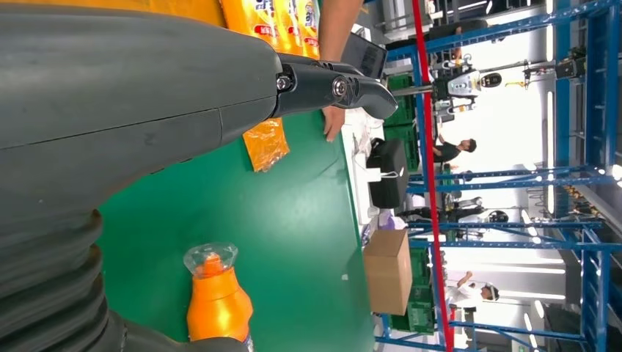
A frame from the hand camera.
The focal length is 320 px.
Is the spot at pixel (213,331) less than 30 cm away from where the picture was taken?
no
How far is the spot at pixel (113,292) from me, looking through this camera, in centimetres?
31.4
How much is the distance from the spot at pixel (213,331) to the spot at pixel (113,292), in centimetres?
11.6
